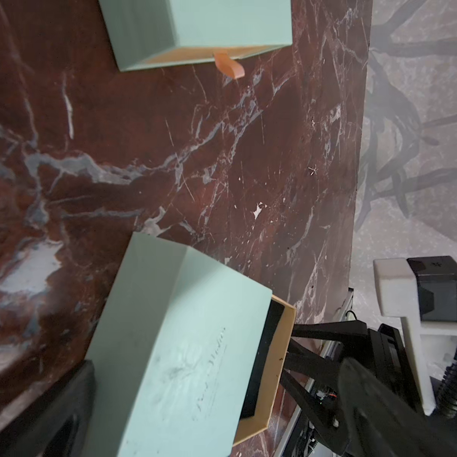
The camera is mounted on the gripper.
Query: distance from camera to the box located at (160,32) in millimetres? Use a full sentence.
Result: As far as I can tell, the box located at (160,32) is 83 mm from the camera.
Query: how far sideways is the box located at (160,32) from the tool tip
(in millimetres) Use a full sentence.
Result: Centering the tool tip on the box located at (160,32) calls for a sideways translation of 18 mm left.
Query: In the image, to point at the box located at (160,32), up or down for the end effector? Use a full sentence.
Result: In the wrist camera image, pointing straight at the box located at (160,32) requires the gripper to move up.
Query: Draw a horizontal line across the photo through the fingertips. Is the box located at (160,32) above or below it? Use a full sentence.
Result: The box located at (160,32) appears above the fingertips in the photo.
